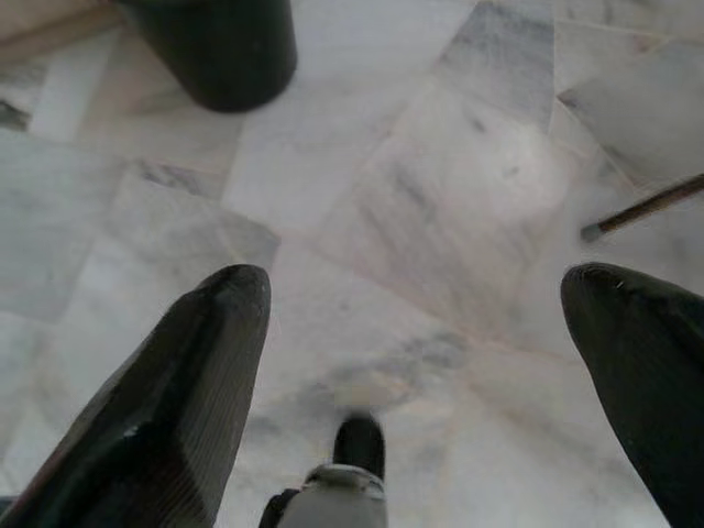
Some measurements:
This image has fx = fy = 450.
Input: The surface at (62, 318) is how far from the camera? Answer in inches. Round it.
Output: 30 inches
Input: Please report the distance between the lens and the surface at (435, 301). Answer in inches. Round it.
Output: 28 inches
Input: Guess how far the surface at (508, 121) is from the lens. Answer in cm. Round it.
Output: 78 centimeters
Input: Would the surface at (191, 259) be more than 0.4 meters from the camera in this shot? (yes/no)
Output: Yes
